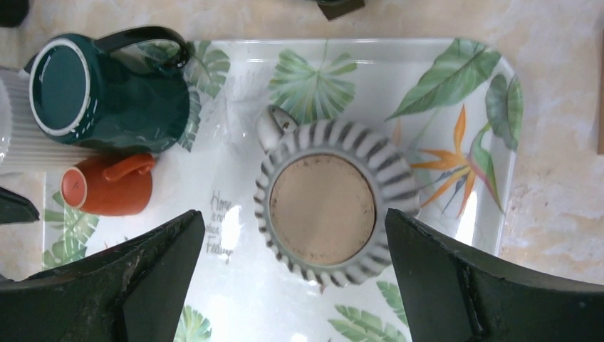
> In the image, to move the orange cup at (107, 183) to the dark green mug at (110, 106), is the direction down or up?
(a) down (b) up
(b)
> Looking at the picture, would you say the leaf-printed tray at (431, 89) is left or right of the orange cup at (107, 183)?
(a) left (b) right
(b)
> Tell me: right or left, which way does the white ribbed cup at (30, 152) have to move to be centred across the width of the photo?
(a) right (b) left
(a)
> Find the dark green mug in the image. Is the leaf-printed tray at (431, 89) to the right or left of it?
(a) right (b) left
(a)
